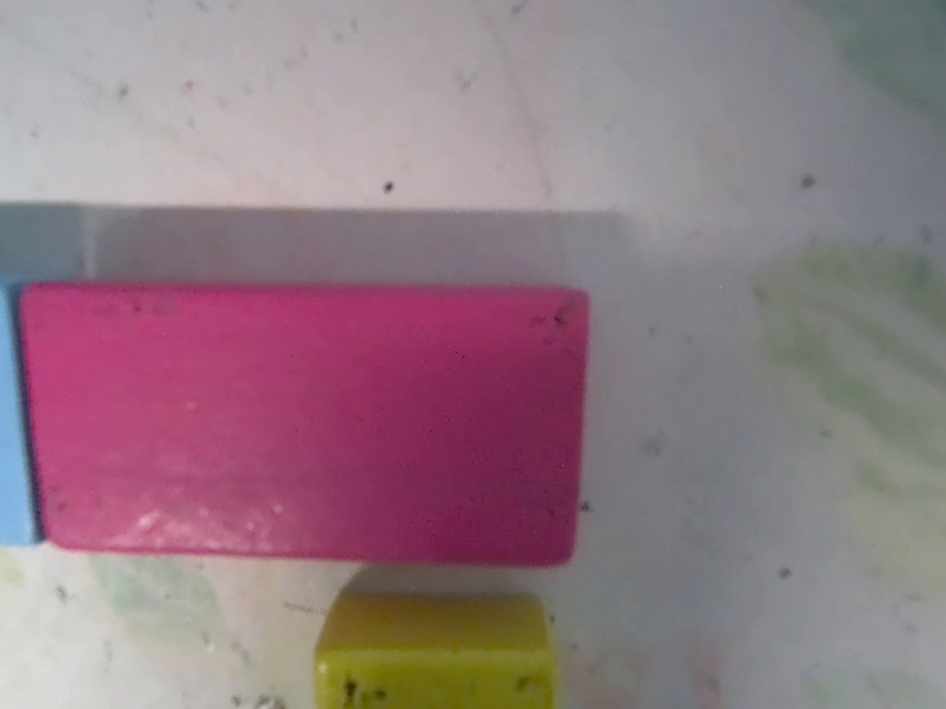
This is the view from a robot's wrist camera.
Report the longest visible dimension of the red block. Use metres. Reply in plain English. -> The object referred to as the red block is roughly 0.059 metres long.
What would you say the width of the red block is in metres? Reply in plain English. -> The real-world width of the red block is close to 0.027 metres.
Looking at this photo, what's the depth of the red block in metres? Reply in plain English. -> The z-distance from the camera to the red block is 0.072 metres.
